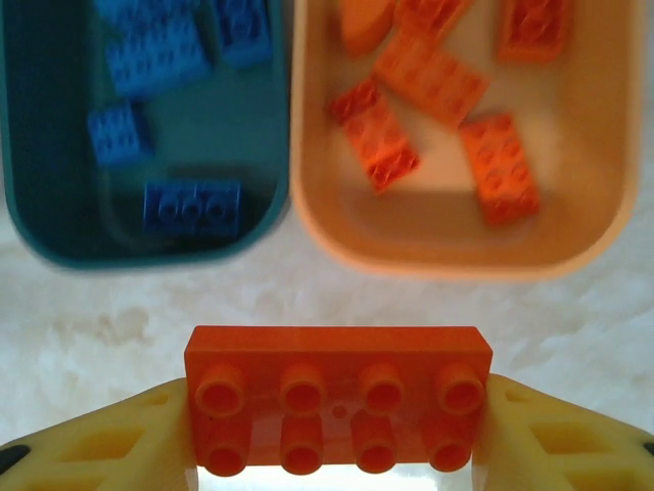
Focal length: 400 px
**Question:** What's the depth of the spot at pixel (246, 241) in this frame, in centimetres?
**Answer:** 20.6

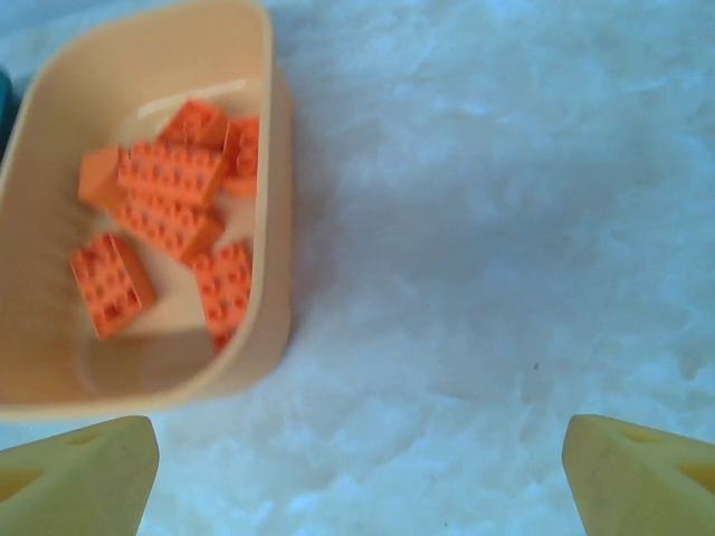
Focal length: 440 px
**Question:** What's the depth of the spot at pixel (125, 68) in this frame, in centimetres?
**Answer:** 29.8

